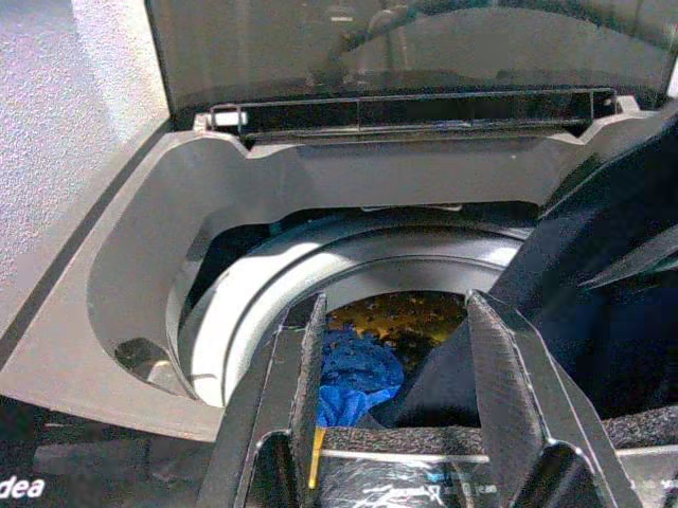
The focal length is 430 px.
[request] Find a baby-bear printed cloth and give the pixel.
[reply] baby-bear printed cloth not found
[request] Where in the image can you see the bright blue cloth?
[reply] (355, 365)
